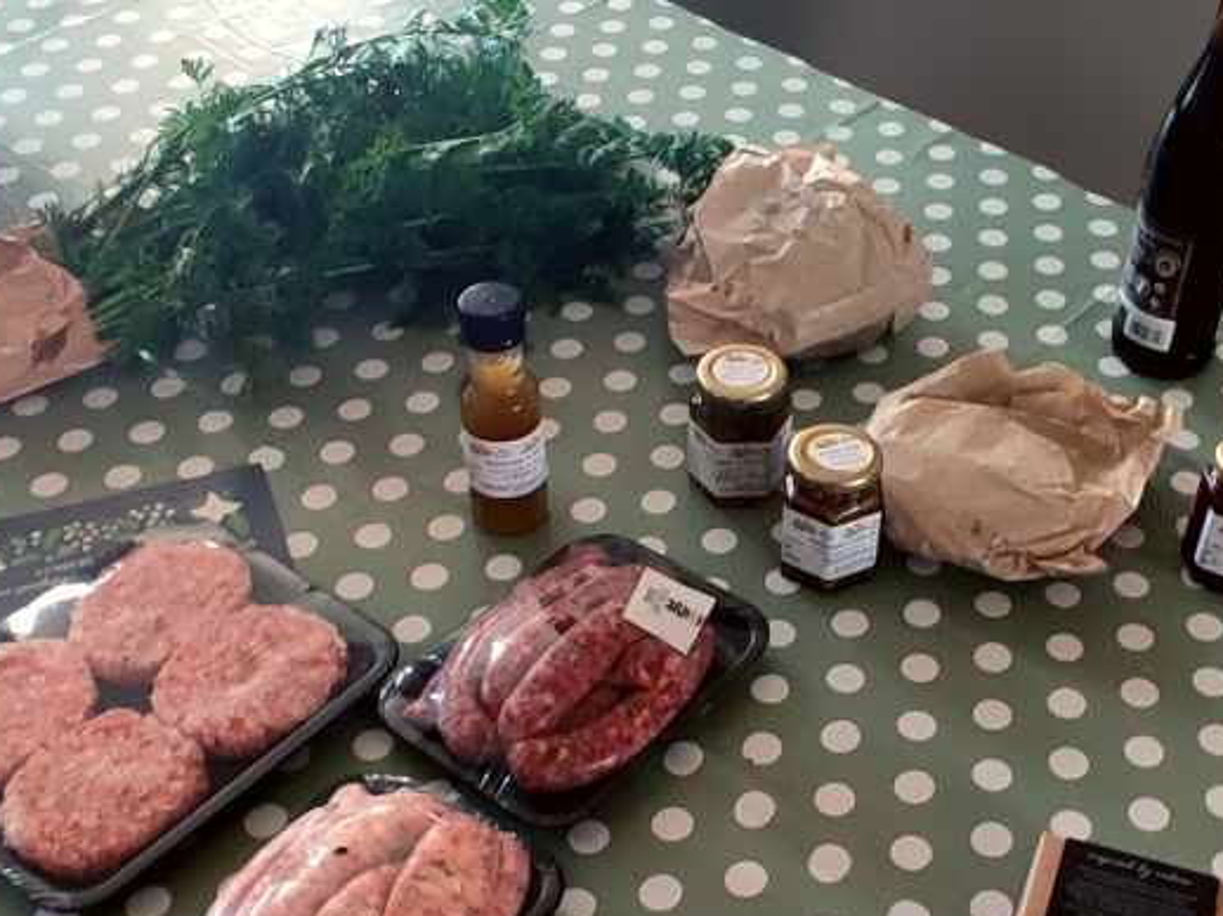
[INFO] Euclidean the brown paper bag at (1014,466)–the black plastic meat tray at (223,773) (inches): 16.5
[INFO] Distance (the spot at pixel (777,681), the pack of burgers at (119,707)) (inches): 12.5
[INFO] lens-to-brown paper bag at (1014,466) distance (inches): 44.0
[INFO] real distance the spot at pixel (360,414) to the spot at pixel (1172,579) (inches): 18.0
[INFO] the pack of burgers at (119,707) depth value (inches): 41.2
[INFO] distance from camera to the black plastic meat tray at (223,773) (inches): 40.3
